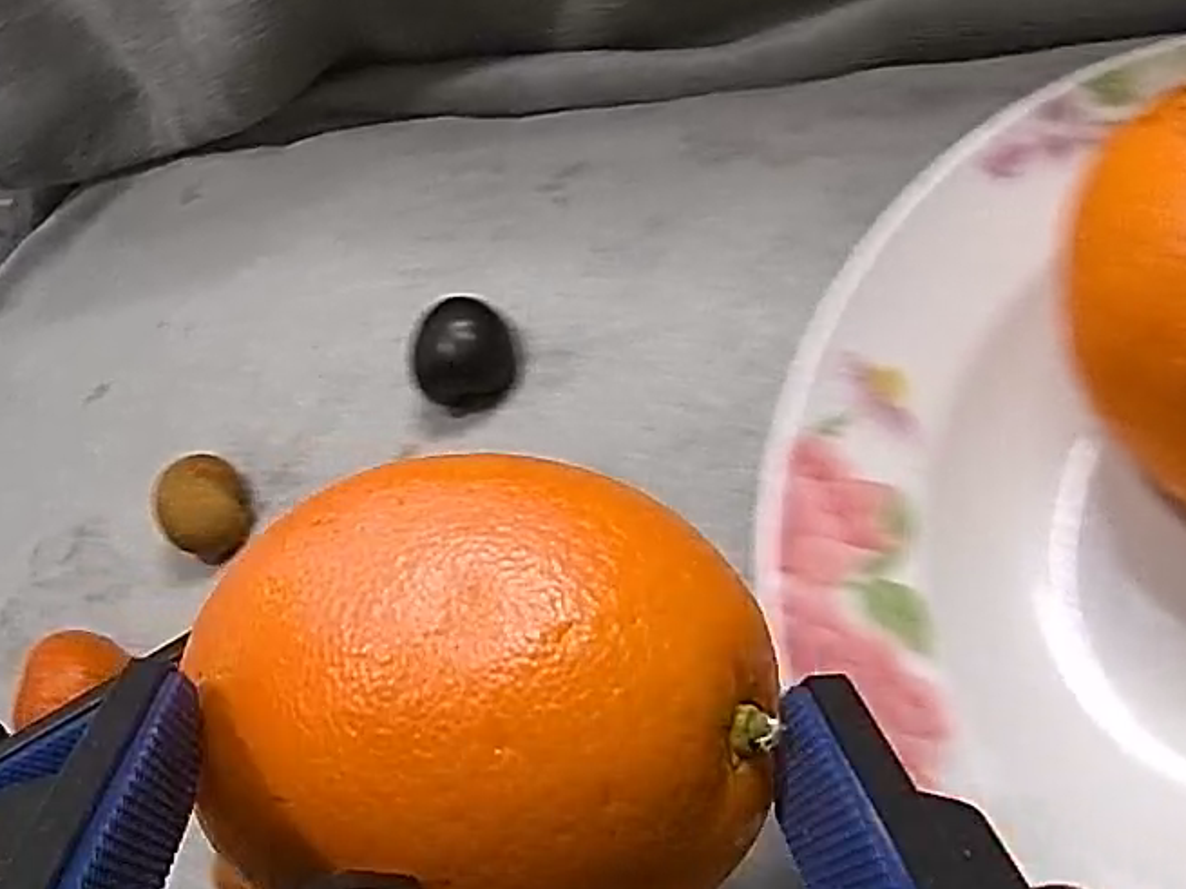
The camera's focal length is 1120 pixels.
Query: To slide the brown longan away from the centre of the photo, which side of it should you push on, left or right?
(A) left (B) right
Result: (B)
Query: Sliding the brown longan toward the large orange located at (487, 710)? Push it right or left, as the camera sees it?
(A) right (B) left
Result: (A)
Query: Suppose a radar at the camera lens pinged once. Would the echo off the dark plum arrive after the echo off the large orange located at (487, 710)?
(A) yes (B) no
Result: (A)
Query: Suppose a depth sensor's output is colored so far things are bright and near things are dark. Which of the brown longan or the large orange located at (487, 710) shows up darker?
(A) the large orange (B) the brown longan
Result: (A)
